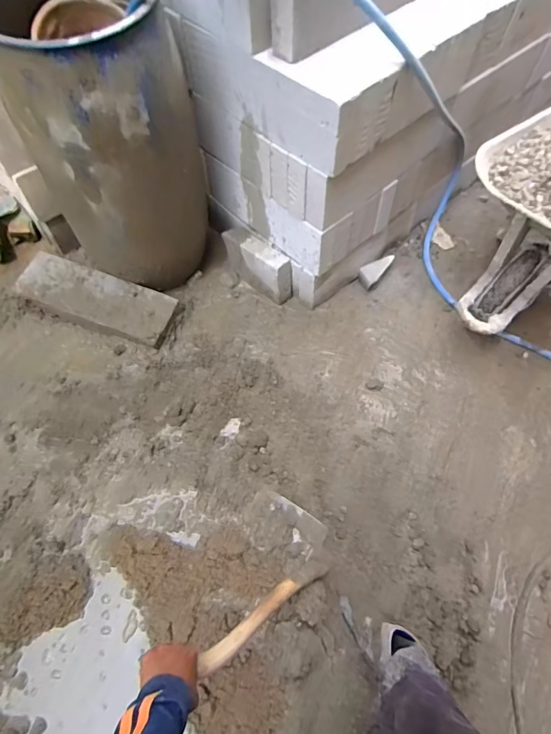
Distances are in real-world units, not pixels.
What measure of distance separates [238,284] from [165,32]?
87.7cm

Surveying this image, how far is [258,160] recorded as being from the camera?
4.466 feet

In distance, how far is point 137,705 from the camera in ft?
1.65

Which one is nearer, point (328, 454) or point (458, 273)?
point (328, 454)

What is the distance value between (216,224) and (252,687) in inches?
61.58

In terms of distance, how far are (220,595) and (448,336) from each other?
4.154ft

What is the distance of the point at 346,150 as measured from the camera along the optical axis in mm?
1124

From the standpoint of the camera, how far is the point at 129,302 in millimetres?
1607

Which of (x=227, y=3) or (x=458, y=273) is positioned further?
(x=458, y=273)

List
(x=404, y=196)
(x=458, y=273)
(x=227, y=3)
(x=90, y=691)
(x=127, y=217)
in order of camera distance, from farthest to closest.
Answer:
1. (x=458, y=273)
2. (x=404, y=196)
3. (x=127, y=217)
4. (x=227, y=3)
5. (x=90, y=691)

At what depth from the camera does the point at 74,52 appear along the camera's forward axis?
0.94 m

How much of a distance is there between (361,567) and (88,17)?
1809mm

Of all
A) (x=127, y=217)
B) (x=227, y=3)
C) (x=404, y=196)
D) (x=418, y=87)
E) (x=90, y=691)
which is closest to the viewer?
(x=90, y=691)

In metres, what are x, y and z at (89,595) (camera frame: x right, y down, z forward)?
(-0.451, 0.554, 1.024)

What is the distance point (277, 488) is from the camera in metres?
1.34

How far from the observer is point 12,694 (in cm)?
94.0

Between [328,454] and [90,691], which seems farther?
[328,454]

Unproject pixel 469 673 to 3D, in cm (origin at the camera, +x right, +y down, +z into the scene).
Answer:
(53.4, 84.6, 116.4)

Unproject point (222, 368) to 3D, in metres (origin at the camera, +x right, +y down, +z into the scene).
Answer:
(-0.202, 0.004, 1.604)

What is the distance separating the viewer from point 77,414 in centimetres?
155.0

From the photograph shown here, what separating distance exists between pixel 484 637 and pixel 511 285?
43.22 inches

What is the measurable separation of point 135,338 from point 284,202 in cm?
72.3

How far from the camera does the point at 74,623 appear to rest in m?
1.00
